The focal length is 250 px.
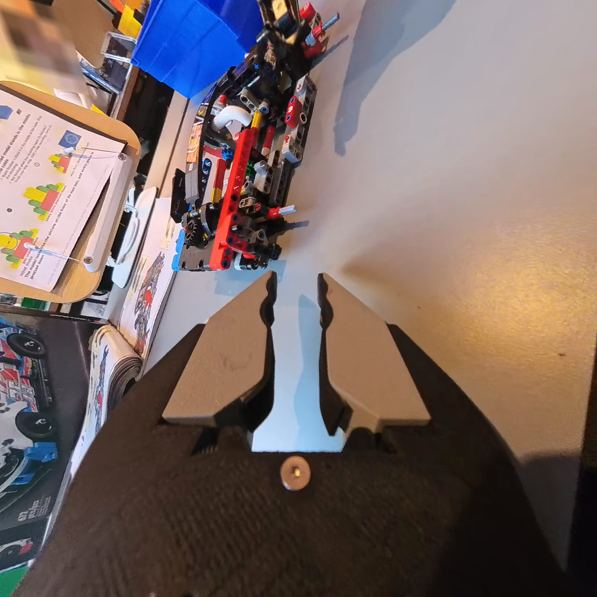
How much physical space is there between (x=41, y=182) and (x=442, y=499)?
2.042 ft

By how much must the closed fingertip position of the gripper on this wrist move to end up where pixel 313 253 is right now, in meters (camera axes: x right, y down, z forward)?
(0.011, -0.016, 0.022)

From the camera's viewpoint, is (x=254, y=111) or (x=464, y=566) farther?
(x=254, y=111)

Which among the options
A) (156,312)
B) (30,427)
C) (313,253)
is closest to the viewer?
(313,253)

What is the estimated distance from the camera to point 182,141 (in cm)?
48.2

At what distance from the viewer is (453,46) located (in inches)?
5.43

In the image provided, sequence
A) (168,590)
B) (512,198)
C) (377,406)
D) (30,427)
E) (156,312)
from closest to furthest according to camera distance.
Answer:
(168,590), (377,406), (512,198), (156,312), (30,427)

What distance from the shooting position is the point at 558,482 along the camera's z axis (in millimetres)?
78

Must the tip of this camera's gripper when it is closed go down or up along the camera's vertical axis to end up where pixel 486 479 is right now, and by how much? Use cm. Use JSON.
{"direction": "down", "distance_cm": 5.3}

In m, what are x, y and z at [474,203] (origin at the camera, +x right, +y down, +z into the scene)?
(0.079, -0.043, 0.113)

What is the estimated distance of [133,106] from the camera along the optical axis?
5.131 feet

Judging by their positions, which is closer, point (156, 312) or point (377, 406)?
point (377, 406)

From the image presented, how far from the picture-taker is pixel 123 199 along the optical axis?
446mm

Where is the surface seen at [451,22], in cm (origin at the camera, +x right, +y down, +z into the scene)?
(8.7, -15.7, 14.2)

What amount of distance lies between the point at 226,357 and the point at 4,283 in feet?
1.745

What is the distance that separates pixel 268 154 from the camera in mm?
230

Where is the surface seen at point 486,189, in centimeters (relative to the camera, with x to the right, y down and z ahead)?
(8.3, -4.8, 11.1)

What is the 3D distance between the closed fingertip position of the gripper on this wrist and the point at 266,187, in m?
0.096

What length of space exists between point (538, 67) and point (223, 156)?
0.193 m

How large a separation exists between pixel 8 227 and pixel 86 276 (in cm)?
12.8

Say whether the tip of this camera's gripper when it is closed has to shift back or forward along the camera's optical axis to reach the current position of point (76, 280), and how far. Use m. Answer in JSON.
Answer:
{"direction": "forward", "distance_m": 0.265}

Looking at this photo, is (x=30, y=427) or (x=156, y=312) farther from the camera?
(x=30, y=427)

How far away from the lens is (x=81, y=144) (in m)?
0.434

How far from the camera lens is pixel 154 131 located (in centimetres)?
181.1

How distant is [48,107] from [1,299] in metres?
1.524

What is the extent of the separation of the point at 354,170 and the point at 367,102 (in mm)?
51

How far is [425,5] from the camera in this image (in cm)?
15.7
